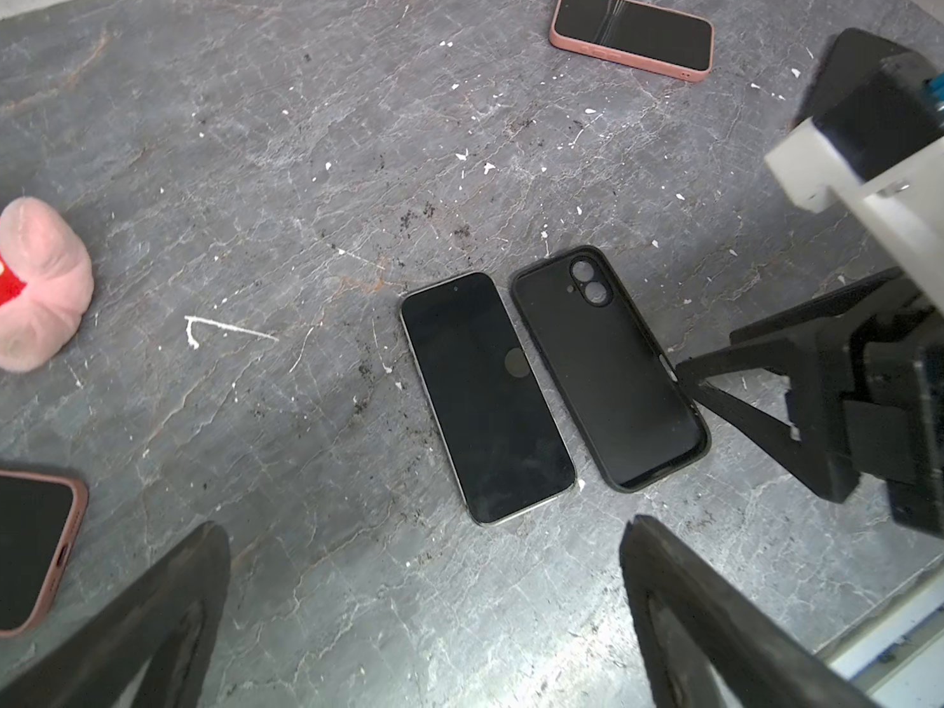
1. Should the hand be moved left or right to match up with the empty phone case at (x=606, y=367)?
a. left b. right
b
2. Estimate how much forward motion is left before the fingertips draw even with the empty phone case.
a. 35.1 centimeters b. 67.7 centimeters c. 18.2 centimeters
c
